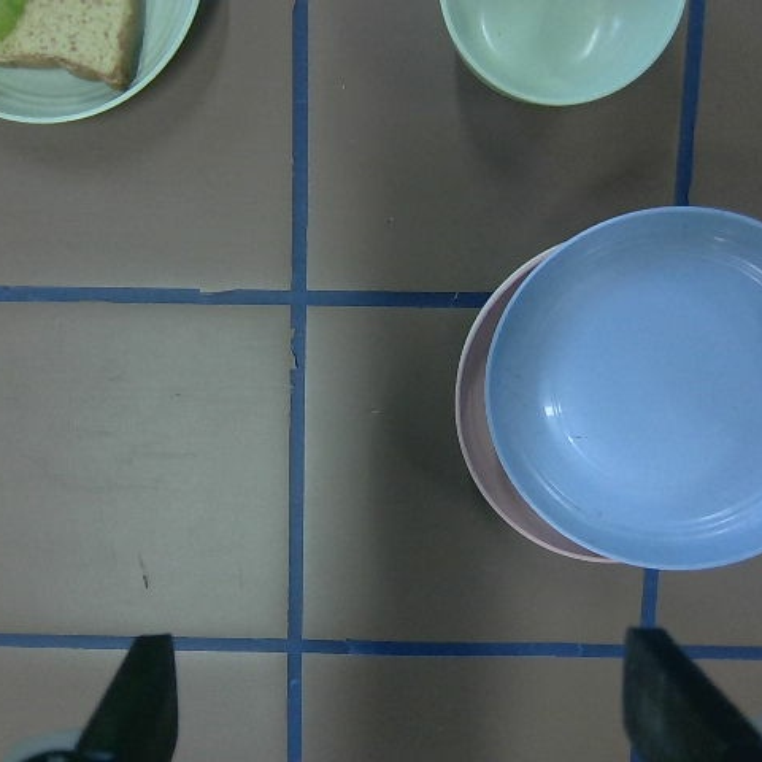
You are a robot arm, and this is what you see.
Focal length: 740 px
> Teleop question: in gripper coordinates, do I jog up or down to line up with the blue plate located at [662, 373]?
Up
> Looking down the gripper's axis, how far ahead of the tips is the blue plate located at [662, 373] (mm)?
Approx. 271 mm
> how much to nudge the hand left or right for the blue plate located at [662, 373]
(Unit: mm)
Right 173 mm
